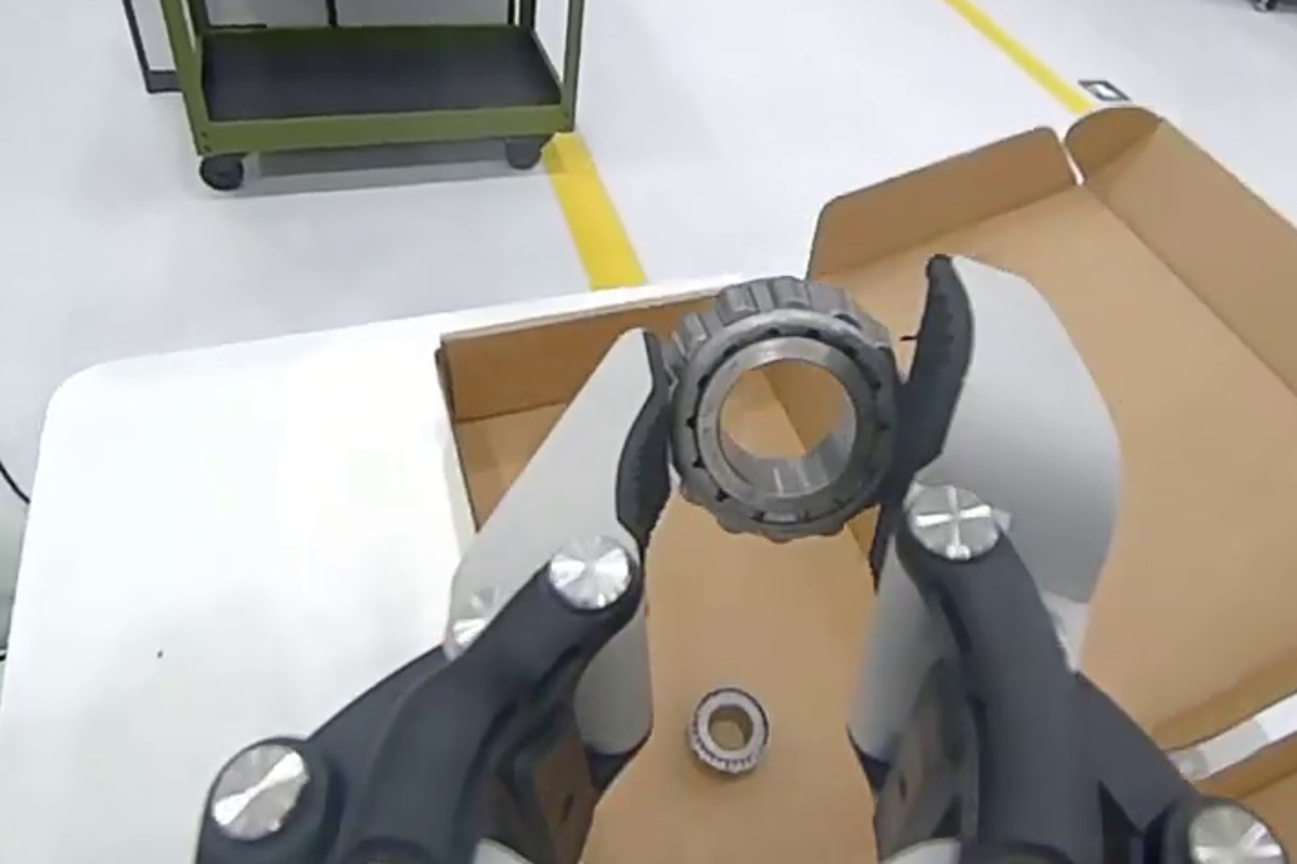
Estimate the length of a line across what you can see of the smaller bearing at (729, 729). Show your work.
Physical size ≈ 3.8 cm
Edges: (729, 687), (729, 777)
Apparent size = 777 - 687 = 90 px
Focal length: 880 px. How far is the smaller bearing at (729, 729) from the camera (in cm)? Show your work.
Distance from the camera = focal length × physical size / apparent size = 880 × 3.8 / 90 = 37.2 cm
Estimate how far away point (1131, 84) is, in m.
2.017
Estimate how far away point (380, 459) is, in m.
0.490
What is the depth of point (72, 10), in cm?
177.4
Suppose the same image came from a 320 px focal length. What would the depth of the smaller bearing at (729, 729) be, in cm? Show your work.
Distance from the camera = focal length × physical size / apparent size = 320 × 3.8 / 90 = 13.5 cm
